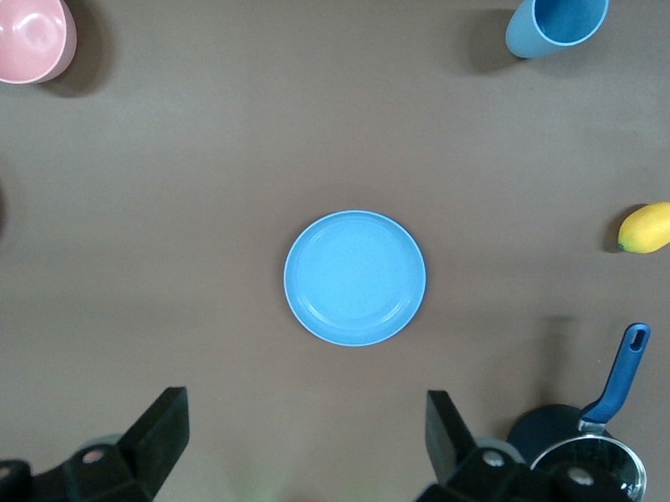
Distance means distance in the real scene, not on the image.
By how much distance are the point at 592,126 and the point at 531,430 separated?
17.79 inches

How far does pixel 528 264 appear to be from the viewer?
0.589m

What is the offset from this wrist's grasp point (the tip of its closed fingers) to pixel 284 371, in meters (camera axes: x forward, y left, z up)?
(0.465, 0.072, -0.126)

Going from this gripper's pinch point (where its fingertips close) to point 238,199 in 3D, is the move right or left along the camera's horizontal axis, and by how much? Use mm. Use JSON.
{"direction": "left", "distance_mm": 129}

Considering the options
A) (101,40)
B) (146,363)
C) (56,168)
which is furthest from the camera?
(146,363)

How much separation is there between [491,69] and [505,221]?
206 millimetres

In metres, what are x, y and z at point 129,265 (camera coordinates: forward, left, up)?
(0.593, 0.307, -0.018)

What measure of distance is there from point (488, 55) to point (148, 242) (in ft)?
1.757

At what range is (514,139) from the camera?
0.552 meters

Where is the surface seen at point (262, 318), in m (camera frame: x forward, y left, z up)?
(0.610, 0.113, -0.099)

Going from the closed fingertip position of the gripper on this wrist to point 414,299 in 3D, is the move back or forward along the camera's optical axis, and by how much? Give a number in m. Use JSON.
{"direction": "forward", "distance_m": 0.420}

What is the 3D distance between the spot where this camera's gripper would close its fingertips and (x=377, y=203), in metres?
0.433

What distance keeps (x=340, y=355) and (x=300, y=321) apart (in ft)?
0.296

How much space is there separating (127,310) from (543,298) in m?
0.626

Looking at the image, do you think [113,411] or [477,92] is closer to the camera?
[477,92]

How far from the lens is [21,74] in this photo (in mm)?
521

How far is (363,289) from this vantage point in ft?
1.929

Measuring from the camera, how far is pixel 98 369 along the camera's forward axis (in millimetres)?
630

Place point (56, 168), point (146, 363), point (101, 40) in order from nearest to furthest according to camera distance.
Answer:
1. point (101, 40)
2. point (56, 168)
3. point (146, 363)

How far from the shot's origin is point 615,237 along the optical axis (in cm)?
58.0

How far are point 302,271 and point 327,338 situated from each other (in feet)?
0.346

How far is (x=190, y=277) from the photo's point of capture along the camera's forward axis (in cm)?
59.7

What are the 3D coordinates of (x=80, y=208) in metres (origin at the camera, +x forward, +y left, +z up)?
(0.575, 0.369, 0.063)

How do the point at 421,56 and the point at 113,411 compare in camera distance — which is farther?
the point at 113,411

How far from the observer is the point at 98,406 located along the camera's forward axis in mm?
644

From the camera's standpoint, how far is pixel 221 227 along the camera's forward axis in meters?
0.580

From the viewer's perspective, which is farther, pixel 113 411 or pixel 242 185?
pixel 113 411
